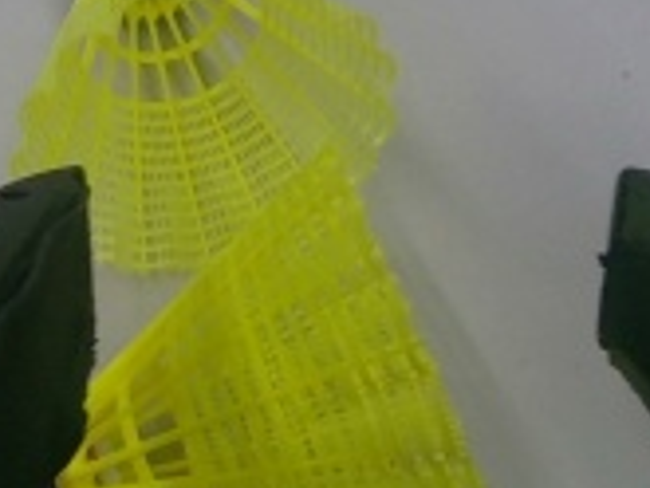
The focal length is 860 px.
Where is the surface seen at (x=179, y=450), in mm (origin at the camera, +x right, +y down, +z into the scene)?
(-21, 29, 125)

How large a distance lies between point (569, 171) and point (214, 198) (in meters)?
0.072

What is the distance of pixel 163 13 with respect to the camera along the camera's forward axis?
0.580ft

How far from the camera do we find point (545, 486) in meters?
0.154

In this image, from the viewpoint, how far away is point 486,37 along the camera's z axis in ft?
0.616

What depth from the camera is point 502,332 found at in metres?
0.164

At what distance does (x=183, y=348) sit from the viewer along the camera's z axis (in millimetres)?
126

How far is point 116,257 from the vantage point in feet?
0.536

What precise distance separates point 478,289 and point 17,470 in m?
0.107

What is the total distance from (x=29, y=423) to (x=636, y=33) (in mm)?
161

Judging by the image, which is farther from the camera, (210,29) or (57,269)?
(210,29)

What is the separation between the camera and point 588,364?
16.3 cm

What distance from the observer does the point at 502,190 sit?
17.4 centimetres

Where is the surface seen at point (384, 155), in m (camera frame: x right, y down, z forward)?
(0.012, -0.018, 0.176)

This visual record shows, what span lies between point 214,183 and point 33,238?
0.088 metres

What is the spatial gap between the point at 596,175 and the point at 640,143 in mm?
13

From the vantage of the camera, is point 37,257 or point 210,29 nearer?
point 37,257

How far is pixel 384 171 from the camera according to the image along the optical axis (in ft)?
0.572

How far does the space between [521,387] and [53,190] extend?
0.099 metres

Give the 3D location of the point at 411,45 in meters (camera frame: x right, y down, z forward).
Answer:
(0.019, -0.044, 0.186)
